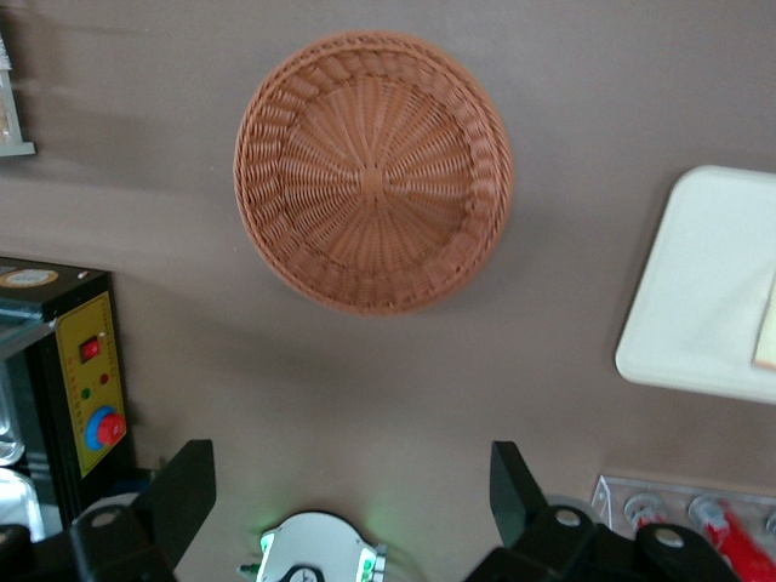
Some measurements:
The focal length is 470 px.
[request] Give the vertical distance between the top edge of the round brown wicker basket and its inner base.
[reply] 45 millimeters
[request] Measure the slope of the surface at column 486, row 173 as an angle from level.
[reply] 61°
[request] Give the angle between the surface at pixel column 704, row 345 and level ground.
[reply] 0°
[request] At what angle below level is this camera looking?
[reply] 69°
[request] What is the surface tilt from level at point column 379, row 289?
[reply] 51°
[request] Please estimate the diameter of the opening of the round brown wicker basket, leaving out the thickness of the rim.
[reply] 273 millimeters
